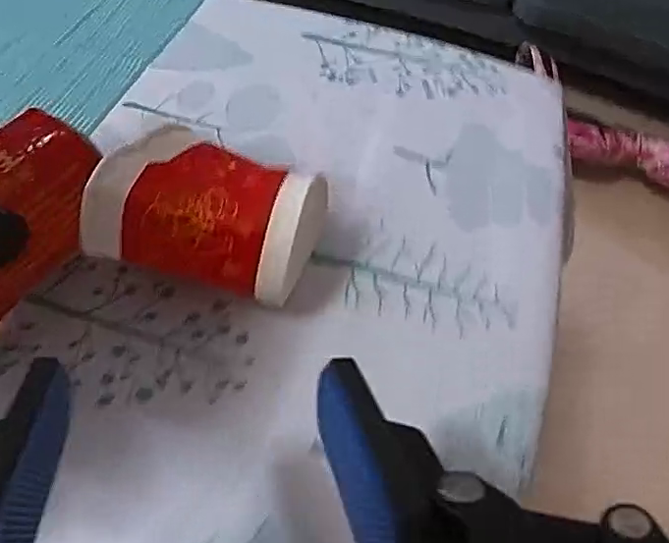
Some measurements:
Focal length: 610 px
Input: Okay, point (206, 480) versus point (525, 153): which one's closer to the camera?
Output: Should be point (206, 480).
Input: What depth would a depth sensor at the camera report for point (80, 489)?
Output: Roughly 18.8 centimetres from the viewpoint.
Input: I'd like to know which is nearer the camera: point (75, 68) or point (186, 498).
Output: Point (186, 498).
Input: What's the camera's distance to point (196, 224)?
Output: 20.3 centimetres or so.
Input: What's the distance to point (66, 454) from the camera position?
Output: Around 19.4 centimetres.
